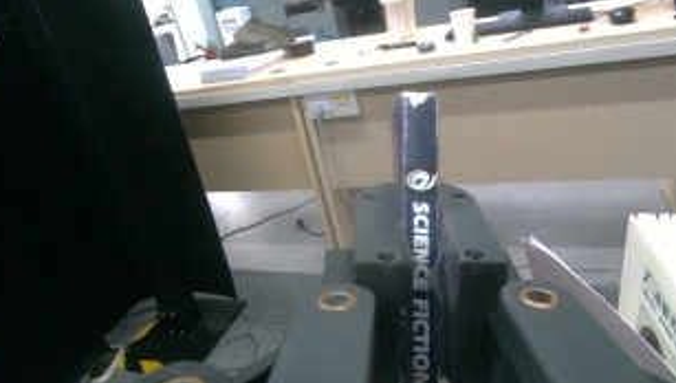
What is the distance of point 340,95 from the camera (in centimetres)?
149.5

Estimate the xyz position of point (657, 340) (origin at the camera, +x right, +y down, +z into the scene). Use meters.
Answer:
(0.108, 0.050, 0.155)

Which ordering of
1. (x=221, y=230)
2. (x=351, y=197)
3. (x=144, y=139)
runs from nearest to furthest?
(x=144, y=139)
(x=351, y=197)
(x=221, y=230)

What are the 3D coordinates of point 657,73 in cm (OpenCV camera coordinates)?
(80.2, -29.7, 115.0)

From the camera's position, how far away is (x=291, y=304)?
5.480ft

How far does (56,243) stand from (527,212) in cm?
163.7

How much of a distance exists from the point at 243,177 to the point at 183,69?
59.3 cm

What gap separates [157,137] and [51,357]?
69.6 centimetres

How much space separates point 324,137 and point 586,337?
1.56 metres

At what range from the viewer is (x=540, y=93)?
1277 millimetres

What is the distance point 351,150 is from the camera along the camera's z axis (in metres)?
1.60

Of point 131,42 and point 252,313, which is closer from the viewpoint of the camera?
point 131,42

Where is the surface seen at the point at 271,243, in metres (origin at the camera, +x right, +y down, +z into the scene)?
(-0.283, 0.224, 2.099)

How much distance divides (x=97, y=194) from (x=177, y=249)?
291 millimetres

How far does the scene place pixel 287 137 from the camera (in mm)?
1650

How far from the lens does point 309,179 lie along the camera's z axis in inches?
67.49

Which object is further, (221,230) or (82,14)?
(221,230)

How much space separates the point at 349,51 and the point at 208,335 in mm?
1066

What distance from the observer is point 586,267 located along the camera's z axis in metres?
1.52

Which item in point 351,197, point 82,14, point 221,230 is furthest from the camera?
point 221,230

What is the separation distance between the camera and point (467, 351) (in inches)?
3.10

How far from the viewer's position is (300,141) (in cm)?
162.8

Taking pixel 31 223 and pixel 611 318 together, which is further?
pixel 31 223
